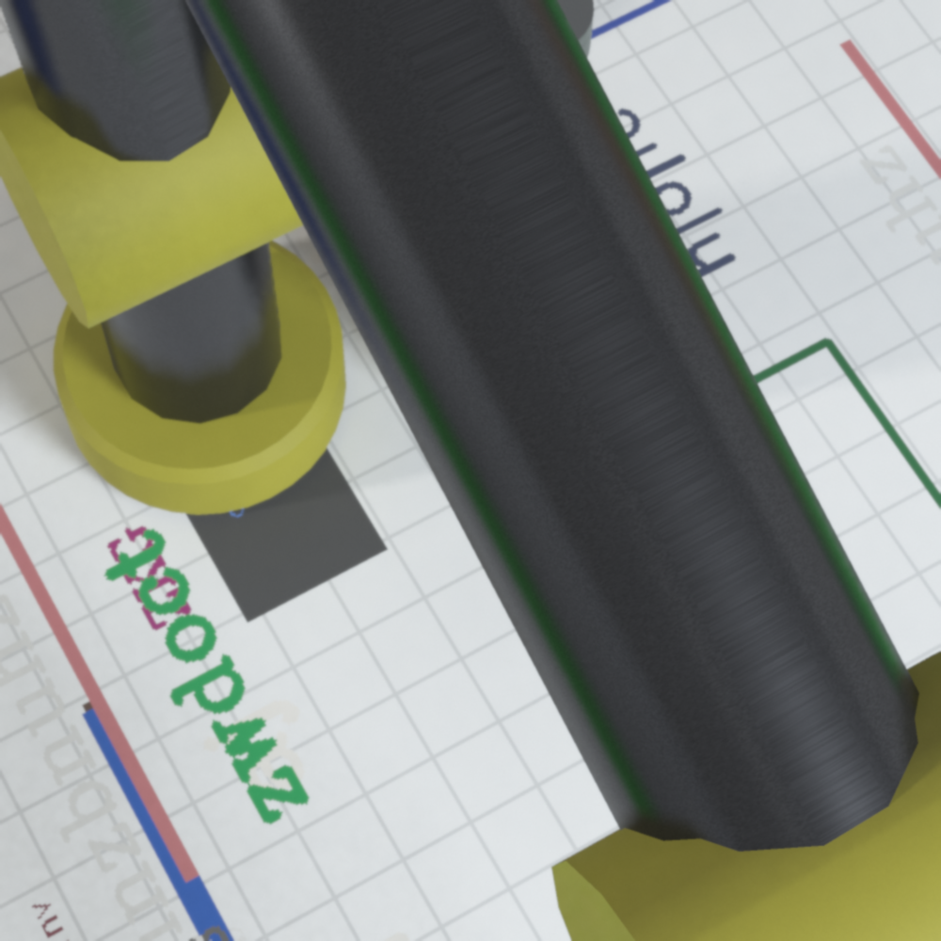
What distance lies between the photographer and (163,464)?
0.81 metres

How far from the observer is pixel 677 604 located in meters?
0.40

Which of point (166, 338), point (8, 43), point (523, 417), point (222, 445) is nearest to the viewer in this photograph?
point (523, 417)

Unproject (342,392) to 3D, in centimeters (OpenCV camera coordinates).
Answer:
(-4.6, -2.8, 84.5)

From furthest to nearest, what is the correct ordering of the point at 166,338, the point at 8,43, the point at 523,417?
the point at 8,43
the point at 166,338
the point at 523,417

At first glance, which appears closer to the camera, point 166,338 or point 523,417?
point 523,417

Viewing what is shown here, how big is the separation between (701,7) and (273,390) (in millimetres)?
247

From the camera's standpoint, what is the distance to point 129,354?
2.577 feet

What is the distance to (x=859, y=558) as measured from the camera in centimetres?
84.0

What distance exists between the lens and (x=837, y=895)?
39.5cm

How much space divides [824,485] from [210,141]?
0.28m

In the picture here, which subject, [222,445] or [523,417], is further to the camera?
[222,445]

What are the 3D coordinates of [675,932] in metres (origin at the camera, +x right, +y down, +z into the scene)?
(0.034, 0.077, 0.394)

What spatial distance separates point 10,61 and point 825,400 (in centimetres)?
34.1

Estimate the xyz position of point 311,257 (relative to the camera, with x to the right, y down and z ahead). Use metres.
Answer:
(-0.059, -0.080, 0.887)

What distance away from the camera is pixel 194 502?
83.0cm

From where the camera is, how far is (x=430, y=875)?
793 millimetres

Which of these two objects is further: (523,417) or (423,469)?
(423,469)

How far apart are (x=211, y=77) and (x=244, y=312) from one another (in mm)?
116

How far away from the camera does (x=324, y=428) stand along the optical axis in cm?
83.6

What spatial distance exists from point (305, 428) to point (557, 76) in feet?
1.39

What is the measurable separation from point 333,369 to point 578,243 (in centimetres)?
43.5

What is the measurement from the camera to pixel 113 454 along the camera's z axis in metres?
0.82
